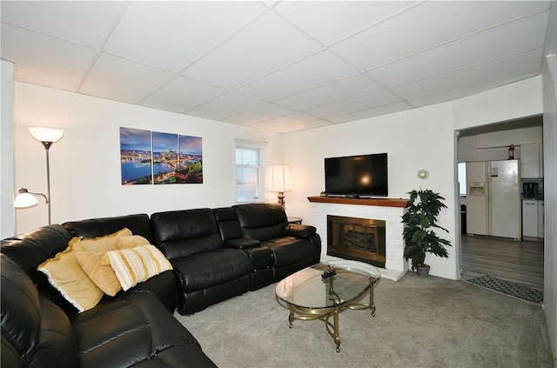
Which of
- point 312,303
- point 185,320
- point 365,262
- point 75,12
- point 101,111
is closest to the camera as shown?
point 75,12

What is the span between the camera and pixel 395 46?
6.59 ft

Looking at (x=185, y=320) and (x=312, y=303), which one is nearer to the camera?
(x=312, y=303)

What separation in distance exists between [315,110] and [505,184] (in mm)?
4965

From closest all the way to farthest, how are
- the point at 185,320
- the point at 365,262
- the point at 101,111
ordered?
the point at 185,320 < the point at 101,111 < the point at 365,262

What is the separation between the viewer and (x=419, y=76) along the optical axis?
257cm

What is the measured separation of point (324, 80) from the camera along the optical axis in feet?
8.72

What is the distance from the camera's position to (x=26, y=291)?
1202 mm

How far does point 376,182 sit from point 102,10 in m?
3.77

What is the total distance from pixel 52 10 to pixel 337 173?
3906 millimetres

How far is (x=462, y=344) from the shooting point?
2.03 meters

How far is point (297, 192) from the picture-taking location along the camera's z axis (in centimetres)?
532

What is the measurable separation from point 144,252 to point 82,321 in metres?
0.82

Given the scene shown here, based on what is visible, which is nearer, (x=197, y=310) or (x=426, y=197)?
(x=197, y=310)

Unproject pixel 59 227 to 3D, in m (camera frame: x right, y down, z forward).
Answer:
(-1.95, 0.39, 2.24)

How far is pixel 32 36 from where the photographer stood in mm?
1810

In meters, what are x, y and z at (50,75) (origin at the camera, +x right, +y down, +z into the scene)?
(-2.21, -1.05, 2.43)

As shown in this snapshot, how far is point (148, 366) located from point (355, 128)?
13.7ft

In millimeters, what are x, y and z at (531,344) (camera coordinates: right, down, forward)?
(2018, 1285, 2012)

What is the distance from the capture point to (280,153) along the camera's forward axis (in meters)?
5.43

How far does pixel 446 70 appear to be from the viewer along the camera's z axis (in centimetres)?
246

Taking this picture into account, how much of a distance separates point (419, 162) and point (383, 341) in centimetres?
261

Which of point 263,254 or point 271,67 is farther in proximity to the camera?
point 263,254
